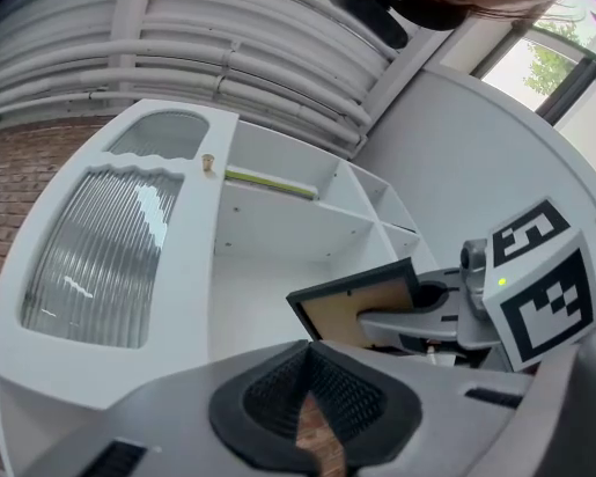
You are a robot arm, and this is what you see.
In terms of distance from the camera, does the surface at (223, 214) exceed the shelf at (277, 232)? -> no
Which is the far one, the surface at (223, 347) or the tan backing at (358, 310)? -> the surface at (223, 347)
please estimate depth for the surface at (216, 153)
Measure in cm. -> about 30.0 cm
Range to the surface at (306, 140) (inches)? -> about 46.9 in
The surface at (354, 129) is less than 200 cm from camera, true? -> yes
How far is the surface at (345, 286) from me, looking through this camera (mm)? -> about 165 mm
